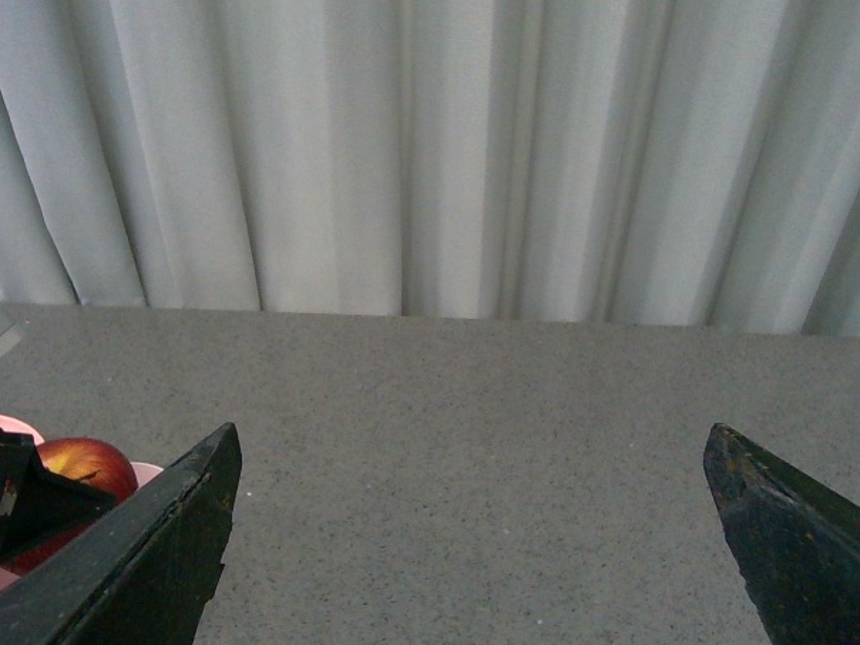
### In which direction and by how much should the end effector translate sideways to align with the apple at (x=90, y=460)?
Left: 21 cm.

### How far in the gripper's pointing direction does the apple at (x=90, y=460) lie beyond the fingertips?
Approximately 18 cm.

